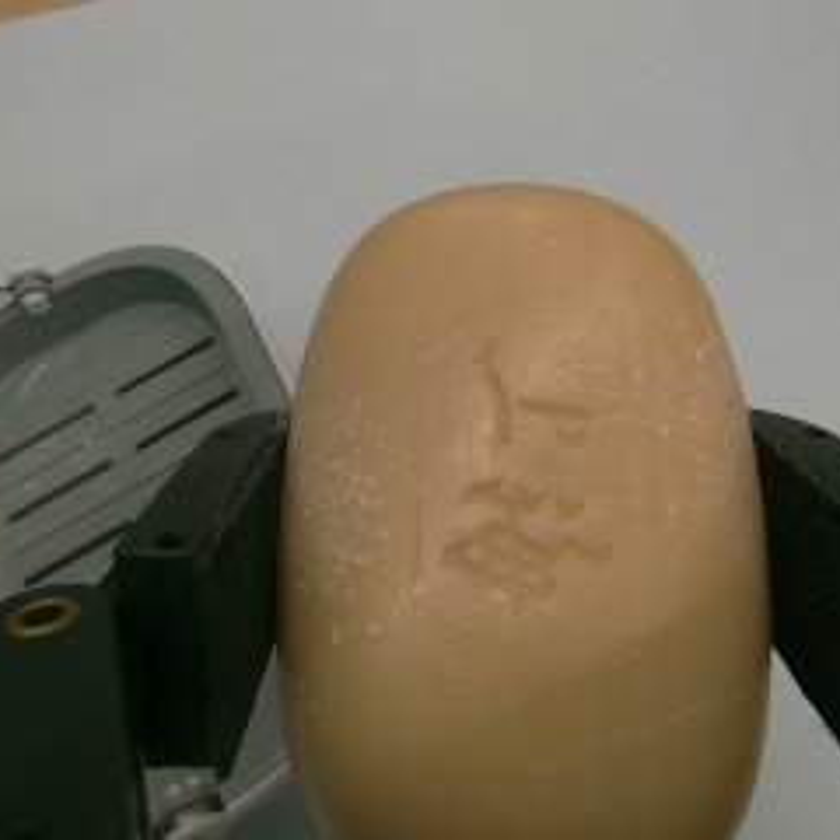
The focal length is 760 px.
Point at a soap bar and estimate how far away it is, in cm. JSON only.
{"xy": [519, 586], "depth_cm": 7.0}
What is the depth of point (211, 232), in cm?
25.0
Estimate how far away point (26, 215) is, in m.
0.253
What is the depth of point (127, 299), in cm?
18.1
